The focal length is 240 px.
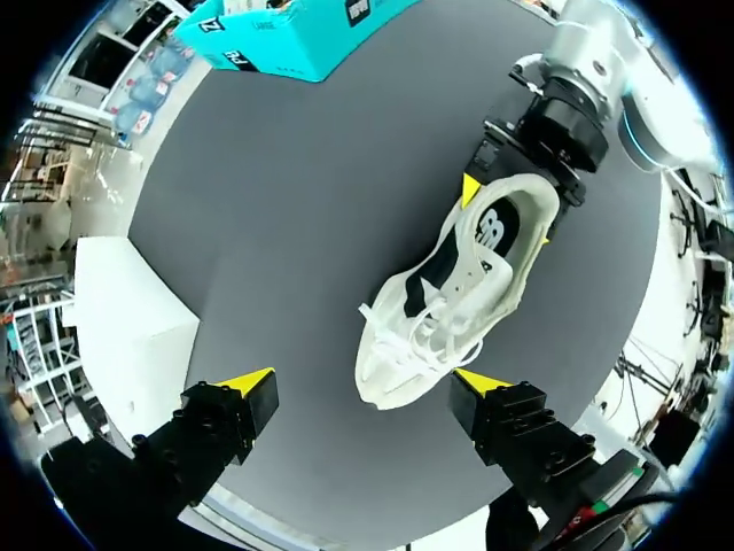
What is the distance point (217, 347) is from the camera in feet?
1.052

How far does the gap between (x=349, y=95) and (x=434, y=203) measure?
7.58 inches

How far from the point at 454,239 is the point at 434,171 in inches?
4.52

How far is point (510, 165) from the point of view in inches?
9.80

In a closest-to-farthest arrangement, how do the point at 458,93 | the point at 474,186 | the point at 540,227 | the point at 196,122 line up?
the point at 540,227 → the point at 474,186 → the point at 458,93 → the point at 196,122

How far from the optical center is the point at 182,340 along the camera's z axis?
0.288 metres

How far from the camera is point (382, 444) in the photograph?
0.308 meters

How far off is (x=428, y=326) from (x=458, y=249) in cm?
7.1

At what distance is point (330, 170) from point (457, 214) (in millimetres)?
160

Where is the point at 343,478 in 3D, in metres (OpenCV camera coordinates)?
(-0.038, 0.349, 0.325)

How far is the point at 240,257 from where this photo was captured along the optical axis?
0.300 meters

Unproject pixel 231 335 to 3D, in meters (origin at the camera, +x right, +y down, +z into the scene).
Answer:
(-0.198, 0.080, 0.315)

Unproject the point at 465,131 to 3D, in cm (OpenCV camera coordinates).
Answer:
(13.0, -19.5, 25.1)

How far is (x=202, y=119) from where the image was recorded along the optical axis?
28.5 centimetres

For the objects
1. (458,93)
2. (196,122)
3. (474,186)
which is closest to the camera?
(474,186)

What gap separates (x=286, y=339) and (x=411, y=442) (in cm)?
24.0

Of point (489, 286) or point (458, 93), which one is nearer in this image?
point (489, 286)

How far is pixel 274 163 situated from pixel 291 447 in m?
0.440

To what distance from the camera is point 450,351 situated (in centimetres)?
19.8

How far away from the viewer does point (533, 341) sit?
26.8 centimetres

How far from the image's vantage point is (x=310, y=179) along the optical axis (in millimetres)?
279

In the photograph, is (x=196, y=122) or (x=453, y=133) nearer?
(x=453, y=133)

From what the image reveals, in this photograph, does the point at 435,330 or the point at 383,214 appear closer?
the point at 435,330
